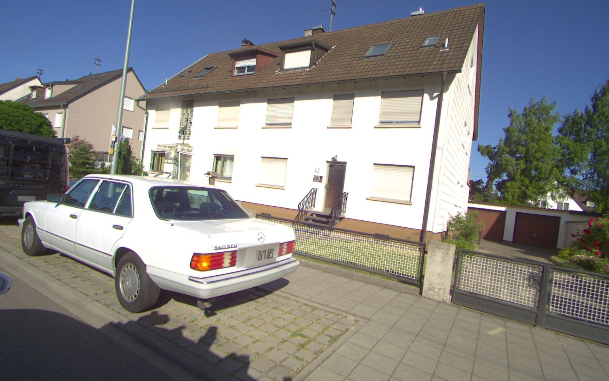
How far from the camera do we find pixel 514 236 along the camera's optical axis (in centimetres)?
2179

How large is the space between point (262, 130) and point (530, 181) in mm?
32399

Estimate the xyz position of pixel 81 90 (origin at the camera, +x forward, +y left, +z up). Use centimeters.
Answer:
(2784, 2000, 927)

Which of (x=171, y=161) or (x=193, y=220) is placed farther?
(x=171, y=161)

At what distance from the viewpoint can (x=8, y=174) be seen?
6449 millimetres

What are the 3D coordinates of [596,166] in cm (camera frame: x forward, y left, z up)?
(3318, -3079, 329)

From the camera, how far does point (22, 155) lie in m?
7.48

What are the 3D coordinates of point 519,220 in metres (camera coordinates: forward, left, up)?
(21.74, -14.81, -1.43)

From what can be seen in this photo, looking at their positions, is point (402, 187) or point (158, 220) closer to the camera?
point (158, 220)

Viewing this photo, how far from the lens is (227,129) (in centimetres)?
1620

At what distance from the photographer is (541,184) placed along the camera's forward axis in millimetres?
32999

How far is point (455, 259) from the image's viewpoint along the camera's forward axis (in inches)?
201

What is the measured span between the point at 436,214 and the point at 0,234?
455 inches

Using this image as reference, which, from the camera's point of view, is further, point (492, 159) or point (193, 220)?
point (492, 159)

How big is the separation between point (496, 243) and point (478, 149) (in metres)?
20.2

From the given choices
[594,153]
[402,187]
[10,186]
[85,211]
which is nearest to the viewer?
[85,211]

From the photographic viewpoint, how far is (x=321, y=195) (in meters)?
13.1

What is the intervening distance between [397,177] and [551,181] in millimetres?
30832

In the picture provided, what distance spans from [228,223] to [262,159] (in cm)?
1153

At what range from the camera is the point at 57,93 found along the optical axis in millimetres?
29242

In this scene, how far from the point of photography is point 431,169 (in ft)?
35.8

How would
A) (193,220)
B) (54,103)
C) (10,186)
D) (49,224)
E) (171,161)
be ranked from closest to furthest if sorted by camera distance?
(193,220), (49,224), (10,186), (171,161), (54,103)

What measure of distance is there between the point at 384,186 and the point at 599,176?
1553 inches
